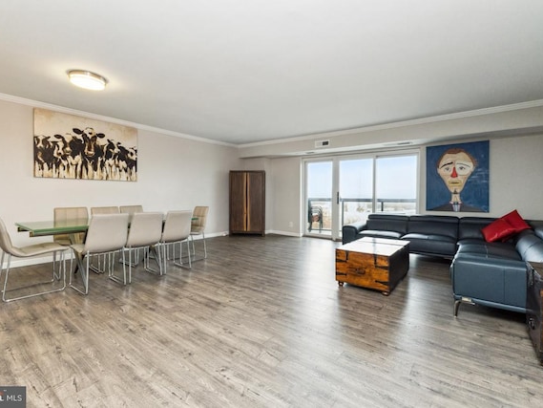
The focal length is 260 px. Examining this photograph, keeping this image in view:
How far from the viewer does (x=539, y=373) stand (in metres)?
1.71

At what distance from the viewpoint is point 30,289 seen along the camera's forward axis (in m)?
2.99

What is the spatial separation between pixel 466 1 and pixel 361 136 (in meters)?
3.61

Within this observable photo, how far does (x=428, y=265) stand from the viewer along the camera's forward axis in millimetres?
4287

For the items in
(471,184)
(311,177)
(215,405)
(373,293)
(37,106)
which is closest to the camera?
(215,405)

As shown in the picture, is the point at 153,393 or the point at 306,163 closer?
the point at 153,393

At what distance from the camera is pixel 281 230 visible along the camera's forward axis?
7.58 metres

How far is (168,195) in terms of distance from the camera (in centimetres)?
589

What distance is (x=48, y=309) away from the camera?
8.22 feet

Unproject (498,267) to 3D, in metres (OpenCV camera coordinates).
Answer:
(1.96, 0.54, 2.33)

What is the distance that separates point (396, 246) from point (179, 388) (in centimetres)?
298

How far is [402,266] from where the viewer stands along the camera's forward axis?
3.44m

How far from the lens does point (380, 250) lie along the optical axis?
3.26m

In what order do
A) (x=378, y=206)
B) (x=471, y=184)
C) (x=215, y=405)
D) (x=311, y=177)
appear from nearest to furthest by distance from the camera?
(x=215, y=405)
(x=471, y=184)
(x=378, y=206)
(x=311, y=177)

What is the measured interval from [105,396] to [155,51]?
2.78 metres

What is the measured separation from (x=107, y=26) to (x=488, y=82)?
411 centimetres

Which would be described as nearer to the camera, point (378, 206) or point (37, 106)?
point (37, 106)

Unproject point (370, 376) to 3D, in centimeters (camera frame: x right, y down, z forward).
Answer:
(61, 106, 165)

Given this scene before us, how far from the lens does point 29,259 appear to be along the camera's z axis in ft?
13.3

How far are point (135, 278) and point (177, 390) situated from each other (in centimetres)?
236

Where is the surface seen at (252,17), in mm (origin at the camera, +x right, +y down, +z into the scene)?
(-150, -1456, 2069)

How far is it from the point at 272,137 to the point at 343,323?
492 centimetres
